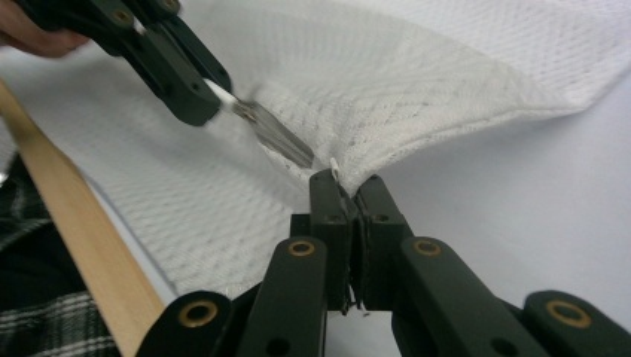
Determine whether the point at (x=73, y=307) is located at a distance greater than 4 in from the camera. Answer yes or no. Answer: Yes
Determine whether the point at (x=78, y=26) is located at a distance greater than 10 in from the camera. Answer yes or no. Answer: No
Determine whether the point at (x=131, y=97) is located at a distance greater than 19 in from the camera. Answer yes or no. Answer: No
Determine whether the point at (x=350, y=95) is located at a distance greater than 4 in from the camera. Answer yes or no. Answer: Yes
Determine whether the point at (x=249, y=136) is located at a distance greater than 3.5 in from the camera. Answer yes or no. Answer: Yes
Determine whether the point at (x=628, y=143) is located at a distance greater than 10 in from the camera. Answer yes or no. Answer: No
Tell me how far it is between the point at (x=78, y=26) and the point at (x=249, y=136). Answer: 3.6 in
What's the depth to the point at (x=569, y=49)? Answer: 7.4 in
